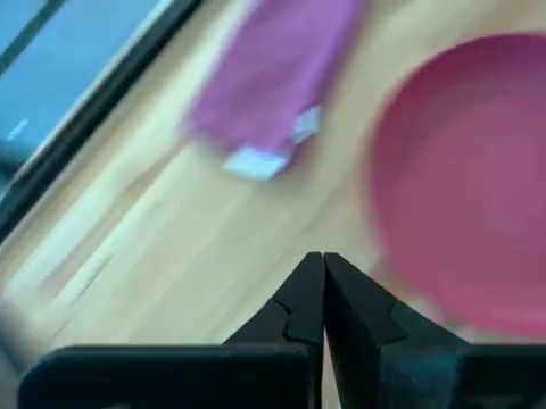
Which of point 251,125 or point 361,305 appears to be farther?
point 251,125

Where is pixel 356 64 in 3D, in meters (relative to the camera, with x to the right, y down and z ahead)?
(0.084, -0.141, 0.365)

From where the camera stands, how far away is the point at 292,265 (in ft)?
1.15

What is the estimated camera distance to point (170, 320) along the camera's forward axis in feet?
1.22

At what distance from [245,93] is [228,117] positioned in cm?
3.0

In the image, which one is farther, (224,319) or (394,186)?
(224,319)

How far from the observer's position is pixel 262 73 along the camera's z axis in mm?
372

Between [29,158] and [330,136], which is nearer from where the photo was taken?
[330,136]

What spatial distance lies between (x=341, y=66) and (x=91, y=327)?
1.216 feet

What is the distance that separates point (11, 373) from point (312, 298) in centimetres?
44.6

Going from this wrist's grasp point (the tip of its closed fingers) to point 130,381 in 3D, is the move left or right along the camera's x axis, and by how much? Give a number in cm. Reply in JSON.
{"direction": "left", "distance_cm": 3.0}

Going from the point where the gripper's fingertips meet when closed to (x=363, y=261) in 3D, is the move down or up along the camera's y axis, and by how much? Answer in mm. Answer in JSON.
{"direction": "down", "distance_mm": 33}

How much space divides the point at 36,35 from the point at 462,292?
1.98 metres

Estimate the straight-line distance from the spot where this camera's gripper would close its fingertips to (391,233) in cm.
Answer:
22.1

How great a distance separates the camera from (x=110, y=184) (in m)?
0.41

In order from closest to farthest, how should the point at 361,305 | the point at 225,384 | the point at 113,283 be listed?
the point at 225,384 → the point at 361,305 → the point at 113,283

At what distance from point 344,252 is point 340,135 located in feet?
0.37

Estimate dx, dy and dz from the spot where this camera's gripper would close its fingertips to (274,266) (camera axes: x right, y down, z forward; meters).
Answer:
(-0.015, 0.039, 0.245)

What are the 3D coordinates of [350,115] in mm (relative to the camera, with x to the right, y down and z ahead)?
(77, -88, 358)

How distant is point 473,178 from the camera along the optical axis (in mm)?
314

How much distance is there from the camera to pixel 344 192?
34.8 centimetres

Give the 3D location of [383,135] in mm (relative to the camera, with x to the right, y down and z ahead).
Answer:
(99, -62, 324)

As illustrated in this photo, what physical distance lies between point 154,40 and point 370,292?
0.42 meters

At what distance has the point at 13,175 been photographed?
1.373 ft

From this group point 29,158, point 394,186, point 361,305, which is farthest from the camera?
point 29,158

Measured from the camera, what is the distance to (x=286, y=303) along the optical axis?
2.79 inches

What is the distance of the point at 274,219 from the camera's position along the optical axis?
0.36 metres
